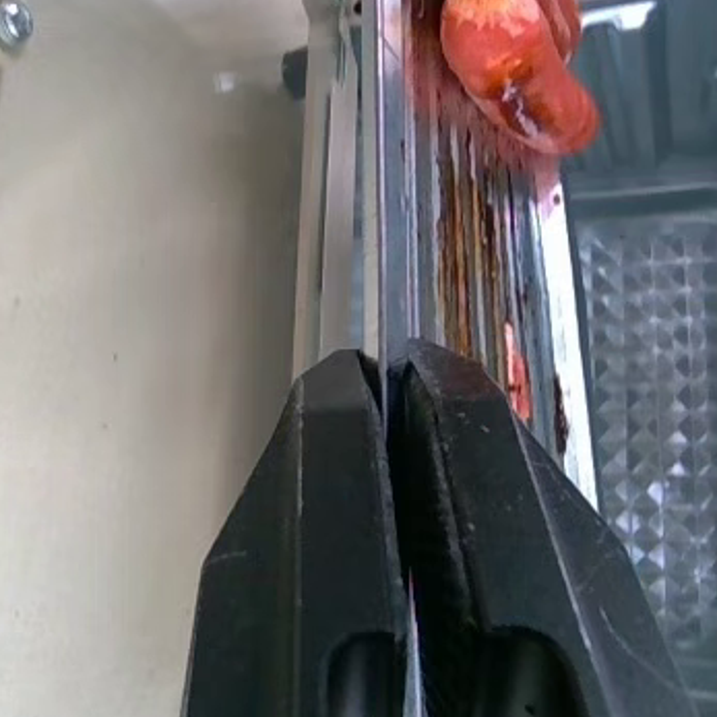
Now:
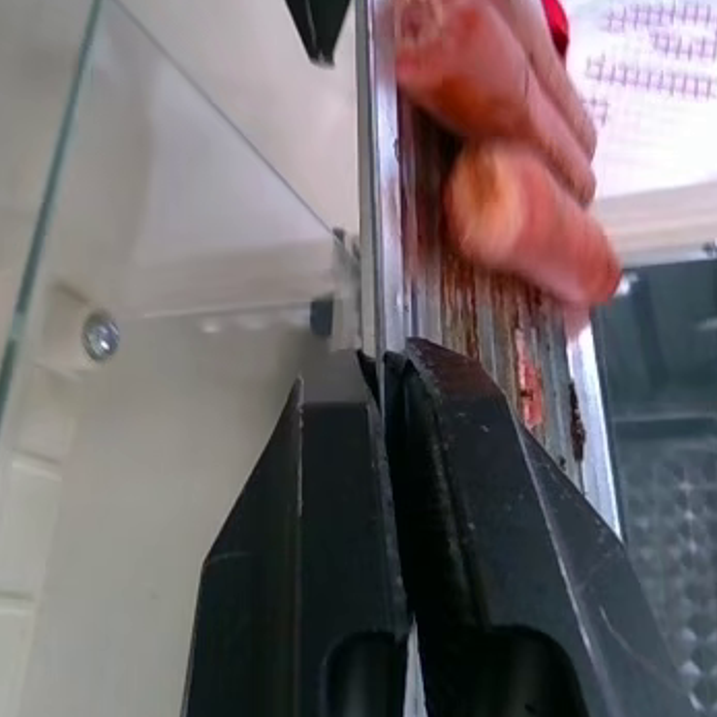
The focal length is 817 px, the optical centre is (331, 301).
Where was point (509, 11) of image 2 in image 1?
moved
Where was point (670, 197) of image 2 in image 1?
out of view
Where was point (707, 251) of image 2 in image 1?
out of view
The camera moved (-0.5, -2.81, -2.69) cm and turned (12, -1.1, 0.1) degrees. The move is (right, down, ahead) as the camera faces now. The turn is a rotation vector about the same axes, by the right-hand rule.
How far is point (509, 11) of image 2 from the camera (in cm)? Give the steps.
In image 1: it moved, so can't triangulate
Estimated depth ≈ 12.2 cm
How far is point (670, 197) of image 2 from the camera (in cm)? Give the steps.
In image 1: out of view, so can't triangulate
Estimated depth ≈ 25.2 cm
